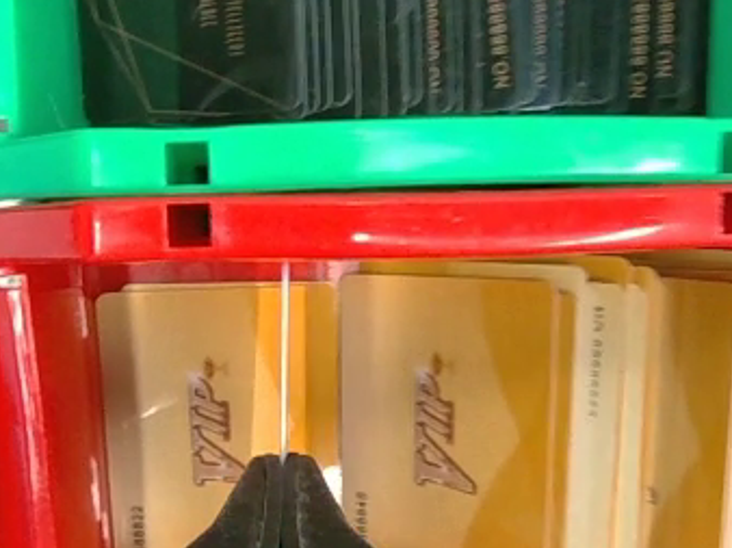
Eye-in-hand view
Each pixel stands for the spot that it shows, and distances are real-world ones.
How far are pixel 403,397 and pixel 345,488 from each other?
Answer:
It comes to 0.030 metres.
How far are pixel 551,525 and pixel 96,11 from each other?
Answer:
It comes to 0.158 metres.
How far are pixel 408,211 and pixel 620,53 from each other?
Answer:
It comes to 0.089 metres.
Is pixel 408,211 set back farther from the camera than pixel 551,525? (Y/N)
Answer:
N
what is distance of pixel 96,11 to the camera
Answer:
It's about 0.201 metres away.
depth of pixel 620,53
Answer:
0.201 metres.
